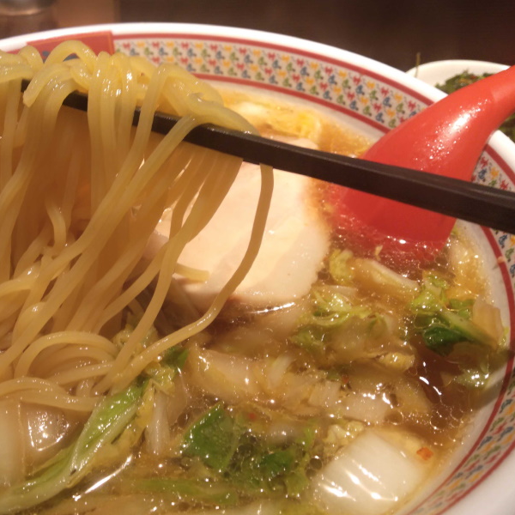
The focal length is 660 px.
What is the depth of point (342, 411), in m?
0.181
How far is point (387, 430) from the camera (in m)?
0.177
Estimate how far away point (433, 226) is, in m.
0.219
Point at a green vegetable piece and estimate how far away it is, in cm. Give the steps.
Location: (444, 318)
Edge pixels: (421, 292), (486, 344)
Apparent span = √((486 − 421)² + (344 − 292)²) = 83 px
Physical span ≈ 2.4 cm
Depth = focal length × physical span ÷ apparent span = 660 × 2.4 ÷ 83 = 19.1 cm
